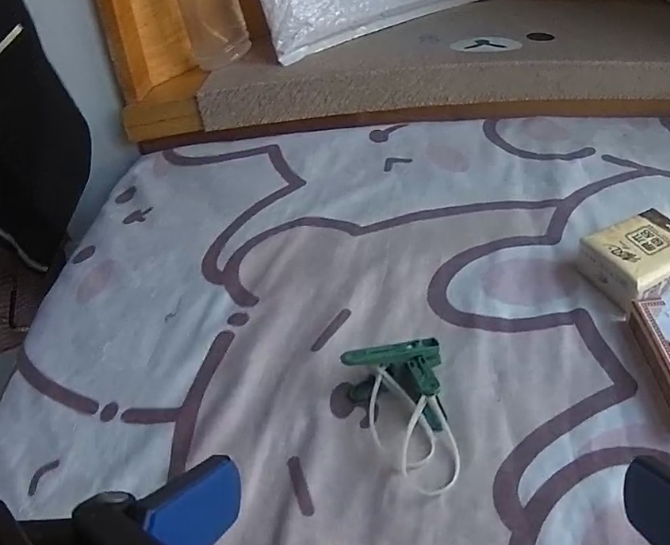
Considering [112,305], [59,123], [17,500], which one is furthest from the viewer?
[59,123]

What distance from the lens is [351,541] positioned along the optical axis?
248 mm

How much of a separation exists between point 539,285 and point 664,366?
0.330ft

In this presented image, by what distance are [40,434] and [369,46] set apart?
1.471 ft

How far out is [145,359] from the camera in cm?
36.1

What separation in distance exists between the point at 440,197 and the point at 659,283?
0.598 feet

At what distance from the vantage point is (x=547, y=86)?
49.8cm

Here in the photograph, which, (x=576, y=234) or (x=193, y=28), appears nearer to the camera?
(x=576, y=234)

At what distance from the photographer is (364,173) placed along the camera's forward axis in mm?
490

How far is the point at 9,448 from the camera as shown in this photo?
32.7 centimetres

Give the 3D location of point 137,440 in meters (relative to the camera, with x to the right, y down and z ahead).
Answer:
(-0.114, 0.091, 0.312)

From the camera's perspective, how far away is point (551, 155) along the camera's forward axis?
0.47 meters

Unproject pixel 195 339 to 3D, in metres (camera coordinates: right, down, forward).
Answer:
(-0.088, 0.041, 0.364)

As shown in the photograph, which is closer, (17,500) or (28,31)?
(17,500)

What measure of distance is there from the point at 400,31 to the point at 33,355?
46.1cm

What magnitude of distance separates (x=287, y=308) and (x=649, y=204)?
0.28 m

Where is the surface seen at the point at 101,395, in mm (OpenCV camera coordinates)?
(-148, 73, 344)

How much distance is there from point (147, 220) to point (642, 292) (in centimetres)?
39.1

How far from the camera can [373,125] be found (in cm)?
53.8

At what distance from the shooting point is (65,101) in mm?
536

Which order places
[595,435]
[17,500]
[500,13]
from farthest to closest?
[500,13] > [17,500] > [595,435]

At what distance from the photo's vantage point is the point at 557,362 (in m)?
0.30

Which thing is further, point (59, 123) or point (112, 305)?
point (59, 123)
